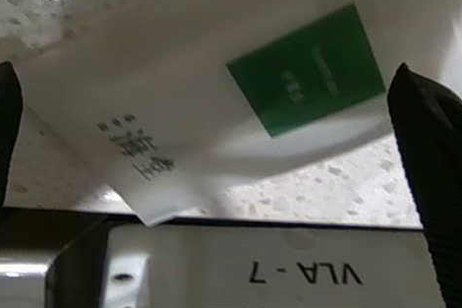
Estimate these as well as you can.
**Question:** Quick check: width of the green square at (309, 76), in inches? Format: JSON
**Answer:** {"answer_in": 1.1}

